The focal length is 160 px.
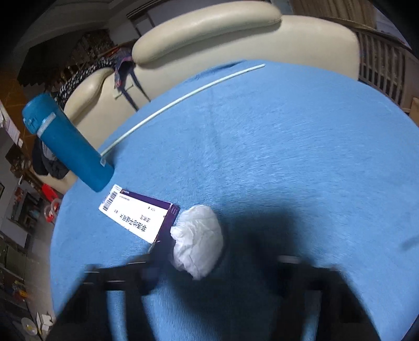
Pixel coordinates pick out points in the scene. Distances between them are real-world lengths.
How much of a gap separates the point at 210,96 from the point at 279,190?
0.911 feet

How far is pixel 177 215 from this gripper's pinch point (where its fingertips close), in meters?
0.051

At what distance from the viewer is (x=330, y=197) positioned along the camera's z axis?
11.9cm

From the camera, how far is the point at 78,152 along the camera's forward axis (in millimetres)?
201

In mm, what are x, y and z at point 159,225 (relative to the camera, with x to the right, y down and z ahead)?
(-50, 38, 145)

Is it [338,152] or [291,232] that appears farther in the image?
[338,152]

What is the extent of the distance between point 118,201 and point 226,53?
0.518 meters

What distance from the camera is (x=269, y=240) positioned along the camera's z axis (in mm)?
120

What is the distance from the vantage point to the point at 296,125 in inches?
7.24

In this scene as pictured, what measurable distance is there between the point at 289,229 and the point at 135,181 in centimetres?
21.5

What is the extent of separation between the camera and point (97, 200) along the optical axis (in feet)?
0.798

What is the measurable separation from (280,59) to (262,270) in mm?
583

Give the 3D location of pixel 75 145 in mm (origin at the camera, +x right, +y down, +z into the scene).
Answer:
(-229, -66, 192)

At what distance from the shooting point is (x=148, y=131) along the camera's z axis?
0.319 metres

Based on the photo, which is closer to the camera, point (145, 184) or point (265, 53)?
point (145, 184)

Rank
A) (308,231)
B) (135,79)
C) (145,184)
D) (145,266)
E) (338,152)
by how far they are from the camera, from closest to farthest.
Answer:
(145,266) < (308,231) < (338,152) < (145,184) < (135,79)

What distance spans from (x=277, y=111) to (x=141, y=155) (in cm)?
24.0

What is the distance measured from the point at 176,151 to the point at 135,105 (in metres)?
0.482

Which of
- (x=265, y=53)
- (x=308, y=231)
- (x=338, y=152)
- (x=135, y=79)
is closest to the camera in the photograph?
(x=308, y=231)

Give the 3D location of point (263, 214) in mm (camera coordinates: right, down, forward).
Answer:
(46, 26, 135)

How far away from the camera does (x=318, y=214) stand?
11.6 centimetres

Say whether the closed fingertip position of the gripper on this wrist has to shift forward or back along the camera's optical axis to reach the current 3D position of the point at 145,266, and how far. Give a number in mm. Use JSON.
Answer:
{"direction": "back", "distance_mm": 58}

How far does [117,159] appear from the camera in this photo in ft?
0.978

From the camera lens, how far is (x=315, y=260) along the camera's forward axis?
96 mm

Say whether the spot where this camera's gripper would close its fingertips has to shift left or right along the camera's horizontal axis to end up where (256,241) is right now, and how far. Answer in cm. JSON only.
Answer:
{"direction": "right", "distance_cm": 3.5}

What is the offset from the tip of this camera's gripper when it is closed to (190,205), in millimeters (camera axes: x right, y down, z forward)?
(-23, -15, 39)
